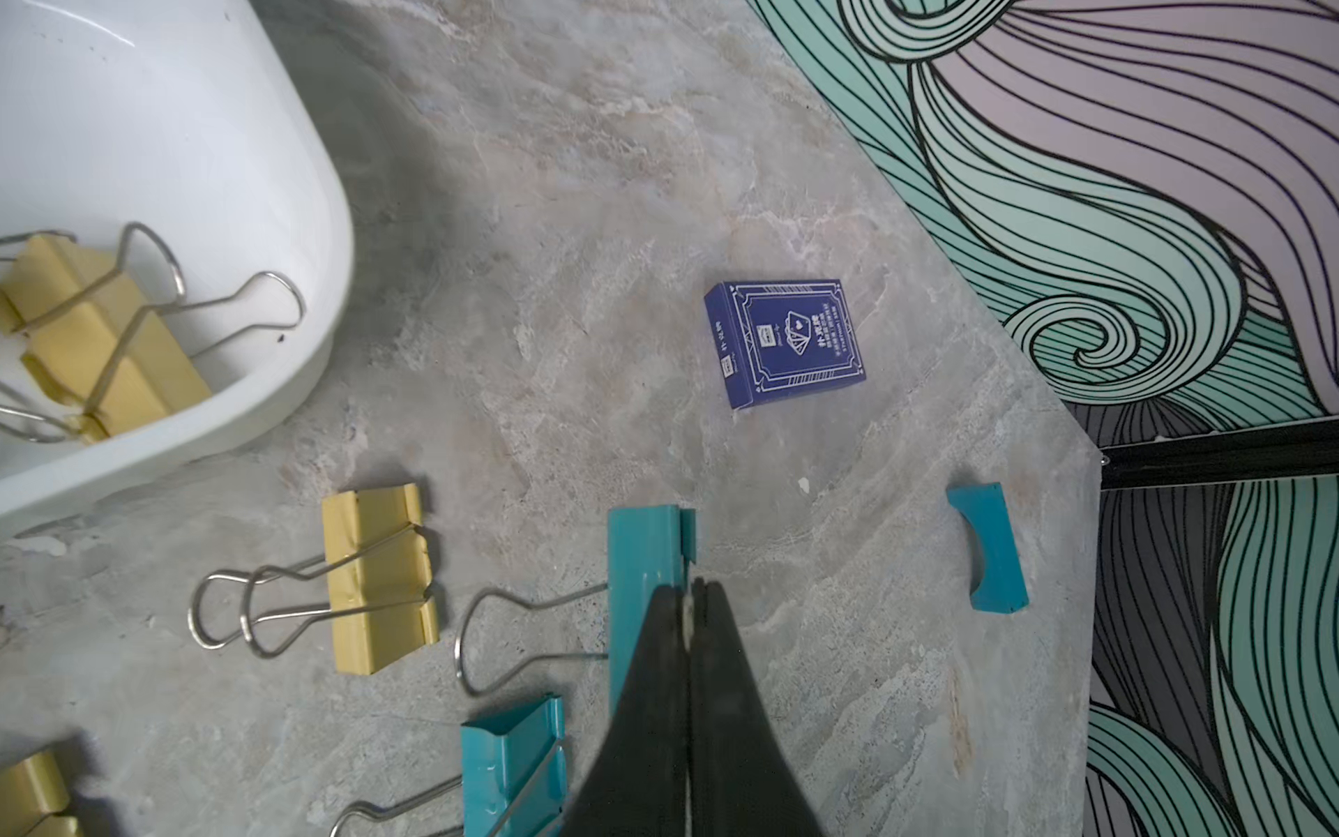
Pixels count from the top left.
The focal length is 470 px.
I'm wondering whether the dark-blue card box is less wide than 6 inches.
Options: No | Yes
Yes
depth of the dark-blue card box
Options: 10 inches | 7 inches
10 inches
